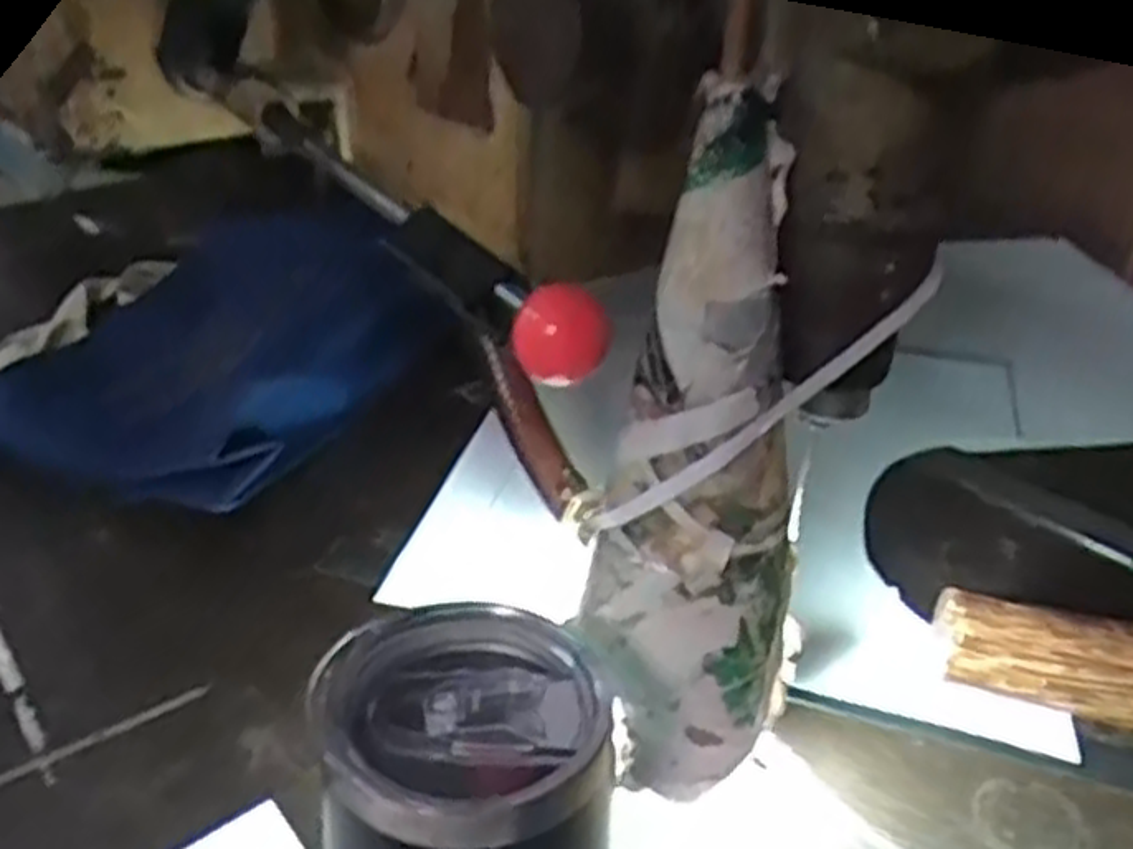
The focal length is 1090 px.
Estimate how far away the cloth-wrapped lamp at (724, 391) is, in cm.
31.9
